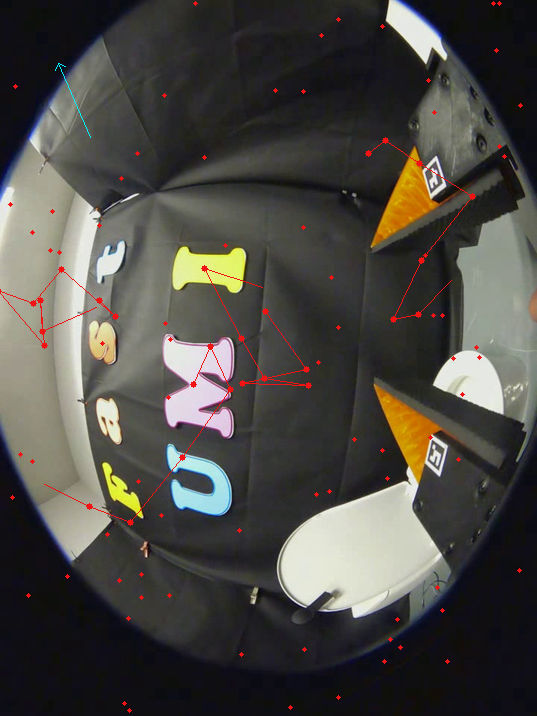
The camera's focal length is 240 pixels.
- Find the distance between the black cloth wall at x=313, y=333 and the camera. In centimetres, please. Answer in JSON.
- {"estimate_cm": 75.8}
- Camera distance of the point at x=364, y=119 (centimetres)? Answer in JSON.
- {"estimate_cm": 39.4}
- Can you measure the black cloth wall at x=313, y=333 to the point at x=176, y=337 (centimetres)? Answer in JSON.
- {"estimate_cm": 56.2}
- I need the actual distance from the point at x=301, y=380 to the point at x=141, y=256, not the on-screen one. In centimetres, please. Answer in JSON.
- {"estimate_cm": 91.2}
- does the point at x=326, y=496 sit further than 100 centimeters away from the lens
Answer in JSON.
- {"estimate": false}
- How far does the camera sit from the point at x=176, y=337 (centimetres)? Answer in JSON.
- {"estimate_cm": 84.7}
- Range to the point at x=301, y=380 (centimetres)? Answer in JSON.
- {"estimate_cm": 77.9}
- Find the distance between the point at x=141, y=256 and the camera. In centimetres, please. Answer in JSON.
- {"estimate_cm": 86.4}
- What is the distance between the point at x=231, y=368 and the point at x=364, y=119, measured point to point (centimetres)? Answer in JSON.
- {"estimate_cm": 94.9}
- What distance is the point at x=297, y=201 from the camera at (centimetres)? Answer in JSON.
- {"estimate_cm": 72.1}
